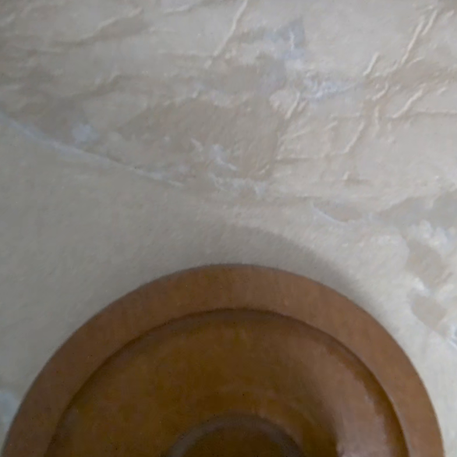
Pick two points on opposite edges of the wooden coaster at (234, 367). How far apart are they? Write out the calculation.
True span ~ 10.4 cm
Edge pixels: (4, 446), (442, 446)
Apparent span = 442 - 4 = 438 px
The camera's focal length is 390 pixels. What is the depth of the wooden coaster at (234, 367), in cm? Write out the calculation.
Depth = focal length * true span / apparent span = 390 * 10.4 / 438 = 9.3 cm
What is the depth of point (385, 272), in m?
0.108
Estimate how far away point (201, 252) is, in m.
0.102
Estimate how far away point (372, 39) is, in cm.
10.6
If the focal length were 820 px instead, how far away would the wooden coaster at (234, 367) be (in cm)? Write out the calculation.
Depth = focal length * true span / apparent span = 820 * 10.4 / 438 = 19.5 cm
